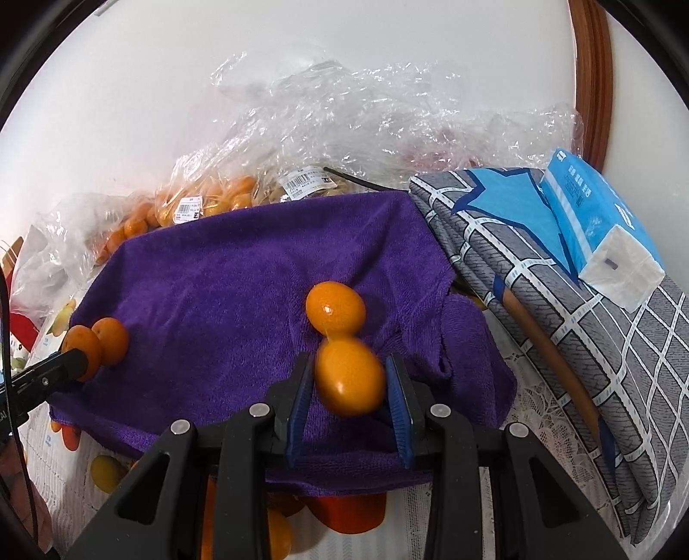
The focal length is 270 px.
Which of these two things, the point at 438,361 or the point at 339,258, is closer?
the point at 438,361

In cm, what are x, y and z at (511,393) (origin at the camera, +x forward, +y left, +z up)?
(11.7, -8.8, -5.4)

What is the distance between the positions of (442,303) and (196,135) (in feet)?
1.293

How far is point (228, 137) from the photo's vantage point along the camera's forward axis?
0.951 ft

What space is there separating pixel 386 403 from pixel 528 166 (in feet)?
1.103

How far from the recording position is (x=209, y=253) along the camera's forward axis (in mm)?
232

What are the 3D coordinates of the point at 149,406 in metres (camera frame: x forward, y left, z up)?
(0.128, 0.135, -0.076)

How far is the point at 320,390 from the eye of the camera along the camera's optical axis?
0.366ft

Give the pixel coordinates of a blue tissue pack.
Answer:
(603, 228)

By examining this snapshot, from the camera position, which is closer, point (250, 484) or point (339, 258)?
point (250, 484)

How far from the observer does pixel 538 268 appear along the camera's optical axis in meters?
0.125

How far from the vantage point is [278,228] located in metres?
0.227

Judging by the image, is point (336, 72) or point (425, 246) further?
point (336, 72)

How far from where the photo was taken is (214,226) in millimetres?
226

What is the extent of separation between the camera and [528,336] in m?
0.128

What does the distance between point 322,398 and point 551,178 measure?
0.951 feet

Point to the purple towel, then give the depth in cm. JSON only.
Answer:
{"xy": [224, 293], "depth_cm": 19.4}

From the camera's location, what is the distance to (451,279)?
0.139m

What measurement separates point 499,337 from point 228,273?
0.214m

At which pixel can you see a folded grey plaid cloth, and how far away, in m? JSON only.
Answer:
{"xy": [560, 310], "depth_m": 0.105}
